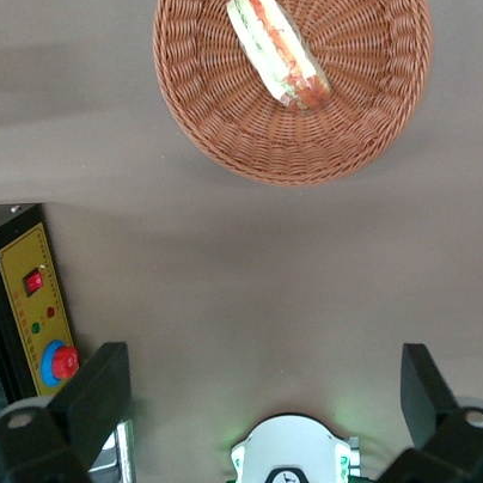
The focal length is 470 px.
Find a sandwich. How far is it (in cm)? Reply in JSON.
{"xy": [276, 44], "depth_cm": 45.0}
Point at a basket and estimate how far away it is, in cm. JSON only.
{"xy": [205, 138], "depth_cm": 52.5}
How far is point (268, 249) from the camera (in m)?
0.622
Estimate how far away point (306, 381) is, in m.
0.693
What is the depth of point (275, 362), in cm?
68.3
